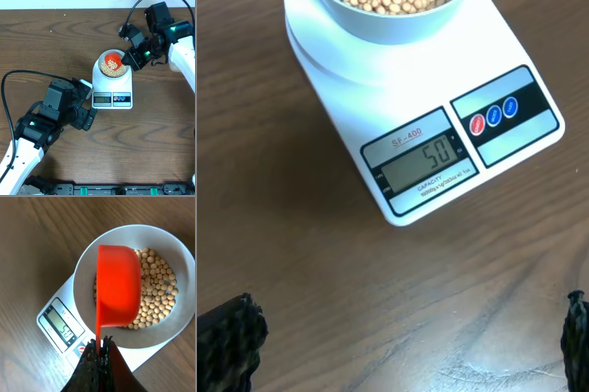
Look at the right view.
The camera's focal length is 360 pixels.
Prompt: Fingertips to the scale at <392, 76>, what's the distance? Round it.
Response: 7in

